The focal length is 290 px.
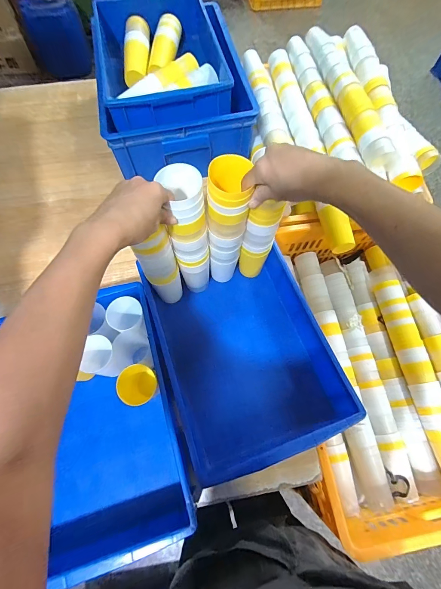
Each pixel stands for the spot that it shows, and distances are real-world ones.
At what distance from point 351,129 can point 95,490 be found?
92.8cm

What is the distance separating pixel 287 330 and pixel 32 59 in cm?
263.9

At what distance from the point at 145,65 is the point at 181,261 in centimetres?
56.2

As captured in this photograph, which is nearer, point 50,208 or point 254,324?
point 254,324

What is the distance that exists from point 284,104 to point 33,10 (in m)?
1.948

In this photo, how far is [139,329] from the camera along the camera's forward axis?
53.6cm

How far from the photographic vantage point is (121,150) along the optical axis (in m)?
0.650

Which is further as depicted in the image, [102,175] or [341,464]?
[102,175]

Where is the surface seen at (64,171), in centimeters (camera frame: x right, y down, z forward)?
(-42.7, -33.5, 78.6)

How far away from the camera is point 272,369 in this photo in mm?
581

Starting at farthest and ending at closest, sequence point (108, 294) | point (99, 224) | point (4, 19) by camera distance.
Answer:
point (4, 19)
point (108, 294)
point (99, 224)

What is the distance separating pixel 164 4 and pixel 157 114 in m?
0.415

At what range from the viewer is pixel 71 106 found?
87.1 centimetres

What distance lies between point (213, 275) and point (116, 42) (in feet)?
2.306

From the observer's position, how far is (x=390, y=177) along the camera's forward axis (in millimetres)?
675

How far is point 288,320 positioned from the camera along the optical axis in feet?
1.997

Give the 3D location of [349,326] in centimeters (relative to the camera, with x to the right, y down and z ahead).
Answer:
(32.6, 8.1, 72.9)

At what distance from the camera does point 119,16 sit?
2.489 ft

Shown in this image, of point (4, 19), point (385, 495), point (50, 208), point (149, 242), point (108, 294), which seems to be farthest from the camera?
point (4, 19)

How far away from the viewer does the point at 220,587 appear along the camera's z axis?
39.5 centimetres

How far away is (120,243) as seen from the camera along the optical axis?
29.9cm

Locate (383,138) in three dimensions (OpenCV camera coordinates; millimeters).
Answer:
(349, -333, 615)

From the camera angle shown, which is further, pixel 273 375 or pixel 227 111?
pixel 227 111
